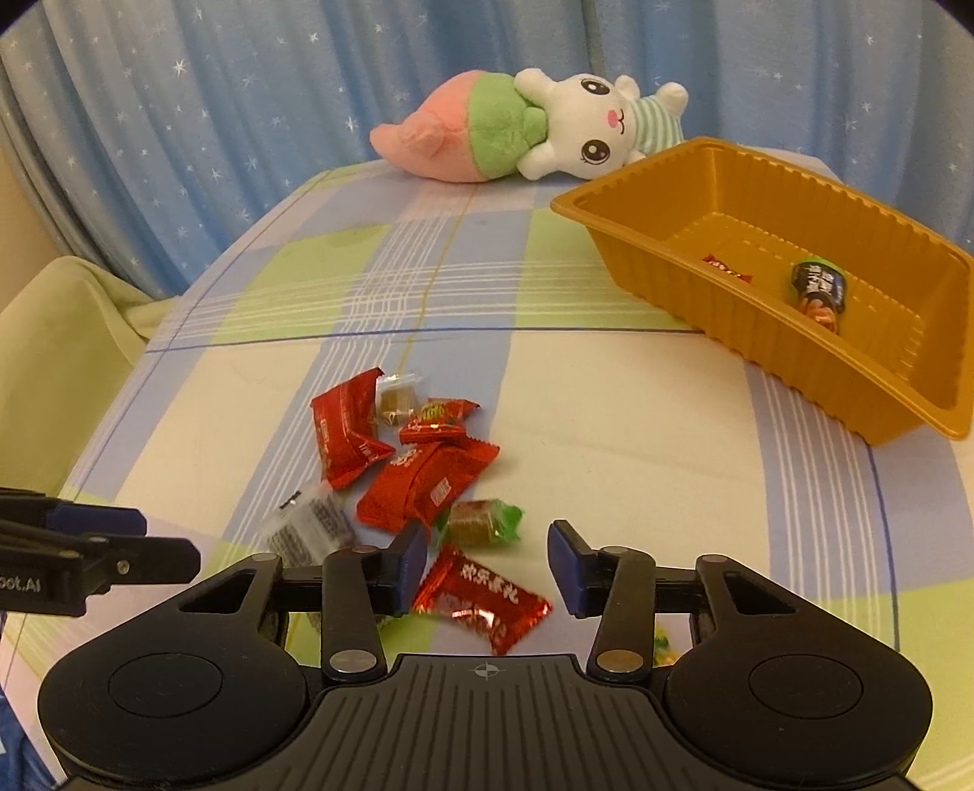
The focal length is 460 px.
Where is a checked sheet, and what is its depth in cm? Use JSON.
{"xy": [640, 462], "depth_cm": 22.0}
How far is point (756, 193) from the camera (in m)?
0.304
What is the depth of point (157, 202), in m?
0.815
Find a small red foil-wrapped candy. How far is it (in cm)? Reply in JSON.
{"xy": [480, 599], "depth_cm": 18.0}
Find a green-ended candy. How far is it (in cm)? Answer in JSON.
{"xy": [483, 521], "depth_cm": 19.6}
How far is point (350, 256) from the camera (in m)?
0.416
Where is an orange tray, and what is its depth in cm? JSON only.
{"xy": [640, 234], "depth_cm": 22.8}
